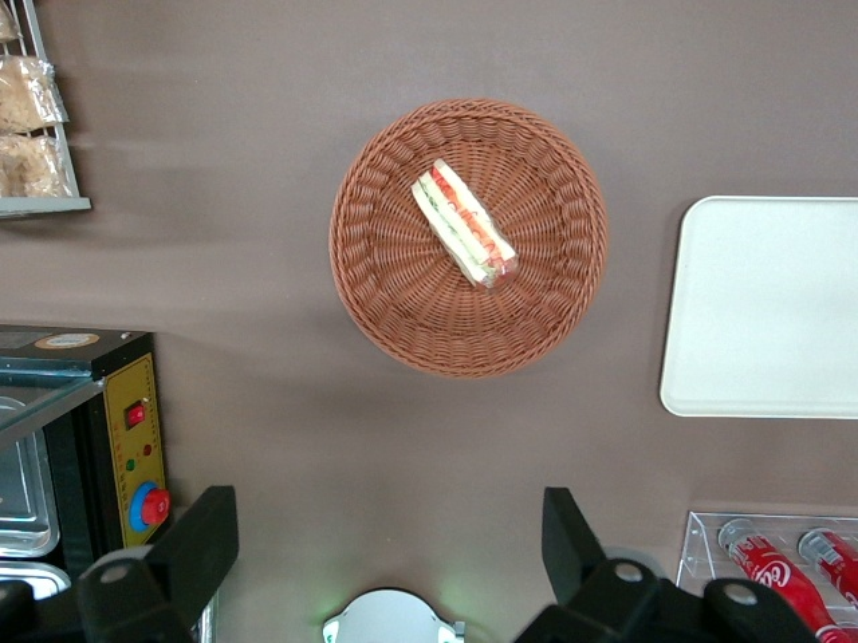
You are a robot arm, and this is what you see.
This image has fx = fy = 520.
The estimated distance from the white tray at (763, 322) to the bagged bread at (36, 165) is 83.6 centimeters.
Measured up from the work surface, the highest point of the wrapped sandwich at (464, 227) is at 13.2 centimeters.
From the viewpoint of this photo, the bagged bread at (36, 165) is 55.1 centimeters away.
